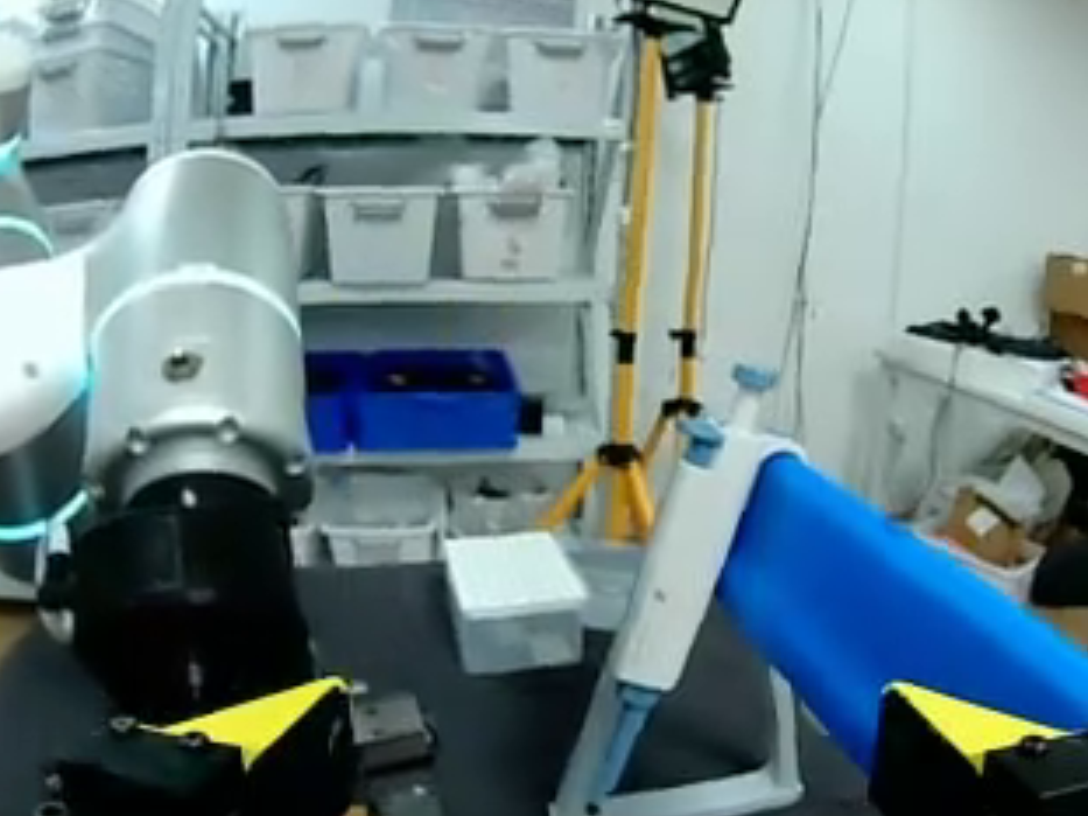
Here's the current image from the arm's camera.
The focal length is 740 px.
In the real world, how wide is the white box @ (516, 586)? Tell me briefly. About 10.9 cm across.
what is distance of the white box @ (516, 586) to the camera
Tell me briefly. Roughly 59.3 cm from the viewpoint.
